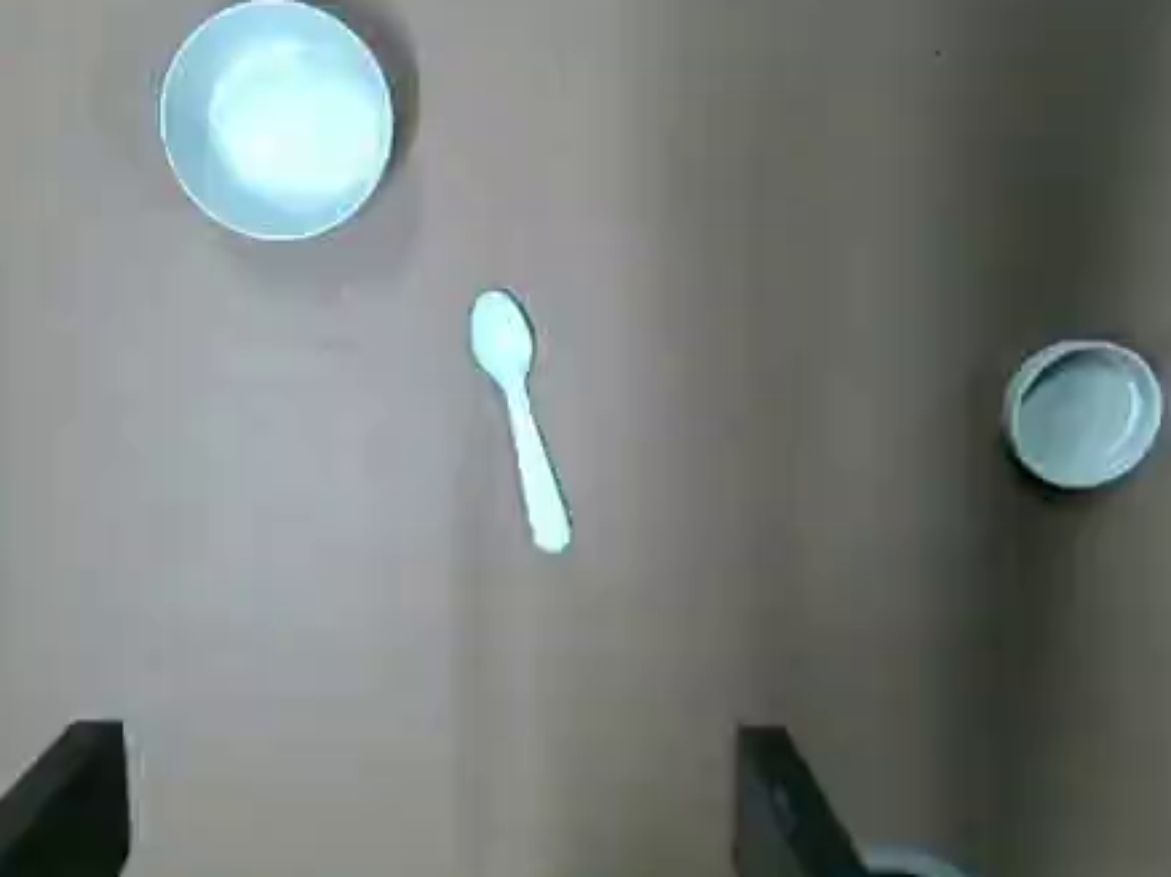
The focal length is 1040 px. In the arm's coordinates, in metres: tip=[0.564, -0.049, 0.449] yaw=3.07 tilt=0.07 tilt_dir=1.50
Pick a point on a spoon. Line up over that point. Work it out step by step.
Spoon: at (501, 338)
Spot straight below the gripper: (489, 340)
Error right in the picture: about 0.007 m
Error up in the picture: about 0.001 m
Picture right, in the arm's axes = (cos(yaw), sin(yaw)) = (cos(3.07), sin(3.07)) = (-0.997, 0.072)
Picture up, in the arm's axes = (-sin(yaw), cos(yaw)) = (-0.072, -0.997)
Move = error right * picture right + error up * picture up = 0.007 * (-0.997, 0.072) + 0.001 * (-0.072, -0.997) = (-0.007, 0.000) m
Target = tip + move = (0.564, -0.049) + (-0.007, 0.000) = (0.557, -0.049) m
Distance to move = sqrt((-0.007)^2 + 0.000^2) = 0.007 m
Lined up to begin with (within 0.02 m)? 0.007 < 0.02, so yes
